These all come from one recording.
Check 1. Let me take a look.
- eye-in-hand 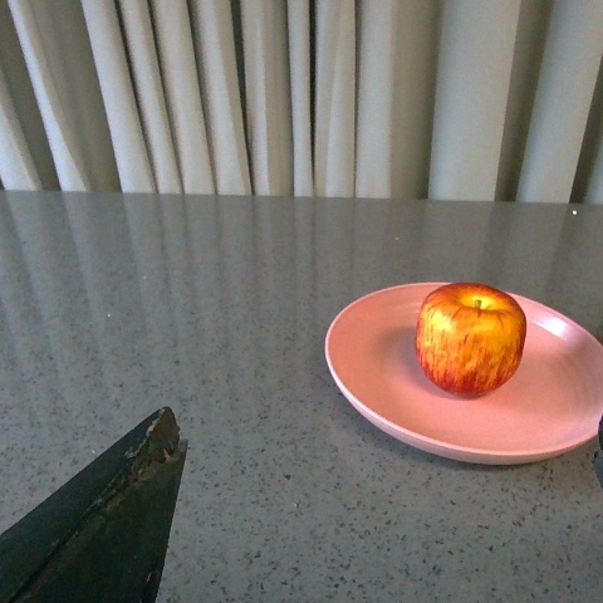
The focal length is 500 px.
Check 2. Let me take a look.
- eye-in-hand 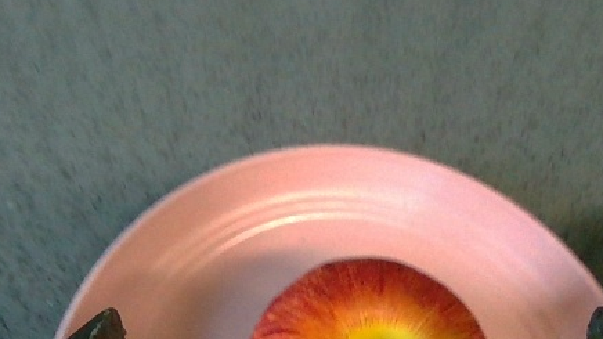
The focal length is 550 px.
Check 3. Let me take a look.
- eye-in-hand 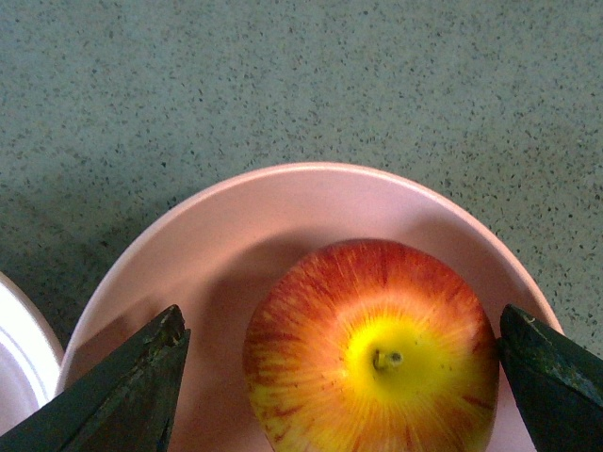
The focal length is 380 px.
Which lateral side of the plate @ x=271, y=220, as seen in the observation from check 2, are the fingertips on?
right

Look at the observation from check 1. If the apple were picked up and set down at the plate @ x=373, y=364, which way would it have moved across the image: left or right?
left

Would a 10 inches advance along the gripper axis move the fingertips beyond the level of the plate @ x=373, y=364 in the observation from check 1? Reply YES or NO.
YES

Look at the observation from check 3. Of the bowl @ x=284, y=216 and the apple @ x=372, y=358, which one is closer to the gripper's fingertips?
the apple

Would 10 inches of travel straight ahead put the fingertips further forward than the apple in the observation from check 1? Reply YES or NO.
YES

